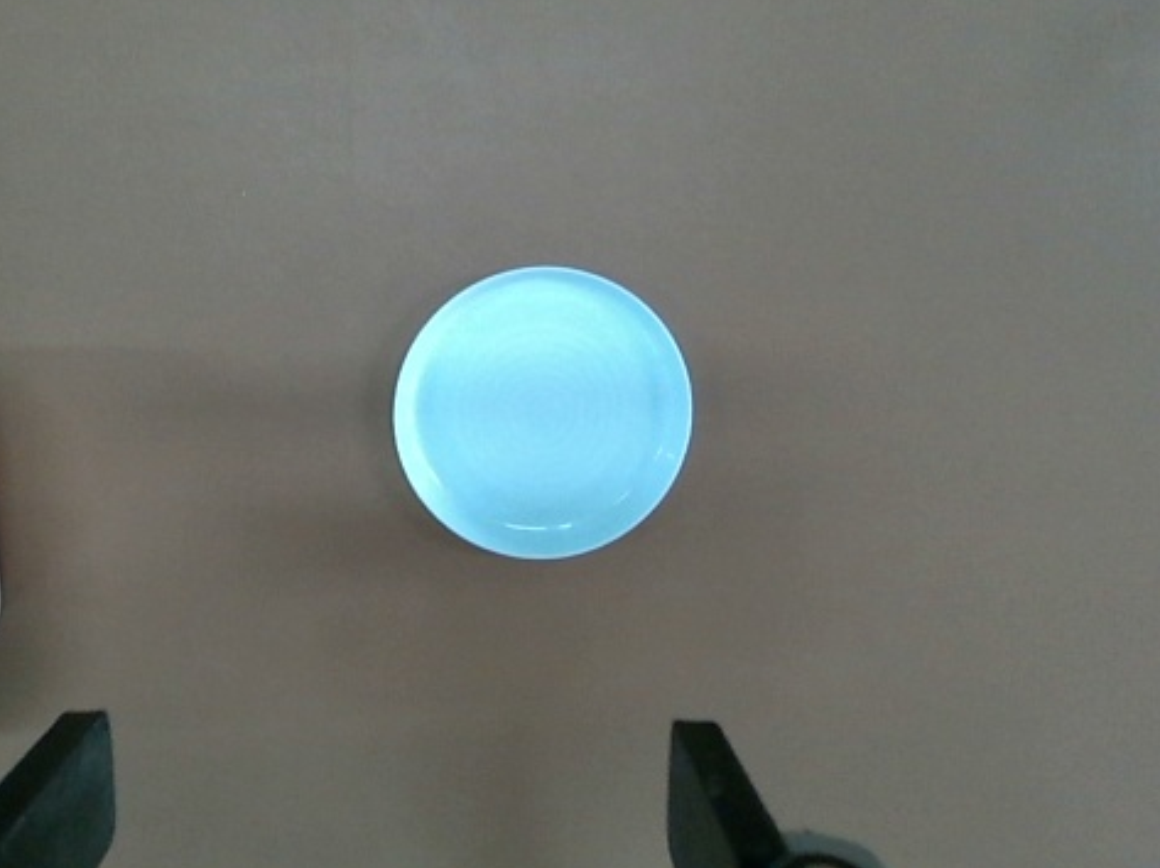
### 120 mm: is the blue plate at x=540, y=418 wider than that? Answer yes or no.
yes

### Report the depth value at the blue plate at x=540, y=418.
59.9 cm

